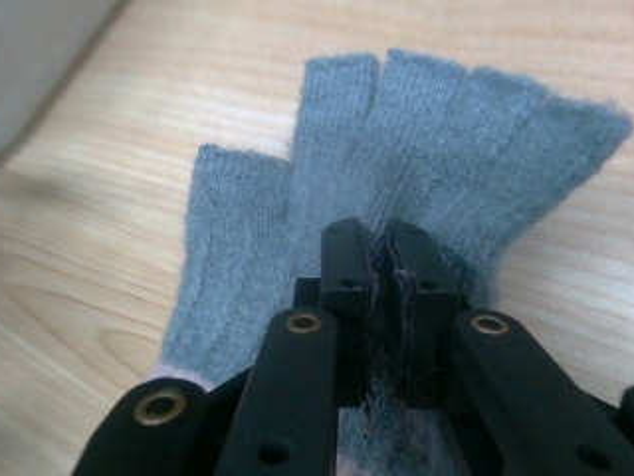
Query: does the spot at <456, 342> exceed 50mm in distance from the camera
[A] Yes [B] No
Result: [A]
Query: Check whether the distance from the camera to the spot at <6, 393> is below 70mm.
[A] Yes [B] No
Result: [B]
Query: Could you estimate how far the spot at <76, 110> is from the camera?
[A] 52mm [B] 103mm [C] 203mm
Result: [C]
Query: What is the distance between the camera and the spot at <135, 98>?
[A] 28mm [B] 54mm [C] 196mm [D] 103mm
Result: [C]
